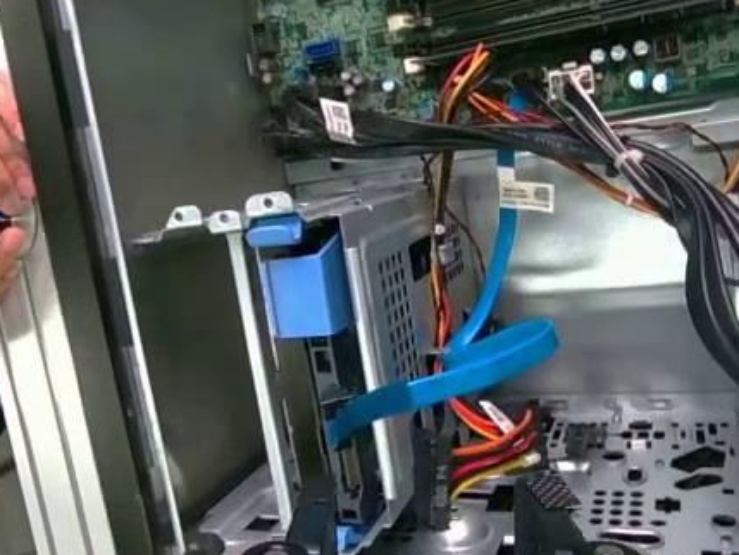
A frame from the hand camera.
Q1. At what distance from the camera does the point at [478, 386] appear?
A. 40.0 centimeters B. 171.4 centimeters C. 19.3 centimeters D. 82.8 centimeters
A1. C

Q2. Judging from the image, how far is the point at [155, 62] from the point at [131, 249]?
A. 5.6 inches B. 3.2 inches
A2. B

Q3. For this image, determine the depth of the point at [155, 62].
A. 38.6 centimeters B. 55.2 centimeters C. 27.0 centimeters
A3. C

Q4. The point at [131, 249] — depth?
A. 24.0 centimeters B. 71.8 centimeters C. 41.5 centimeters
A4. A

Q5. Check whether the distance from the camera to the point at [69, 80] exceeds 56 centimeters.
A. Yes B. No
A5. B

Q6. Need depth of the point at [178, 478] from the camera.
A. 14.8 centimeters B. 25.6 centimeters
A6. B

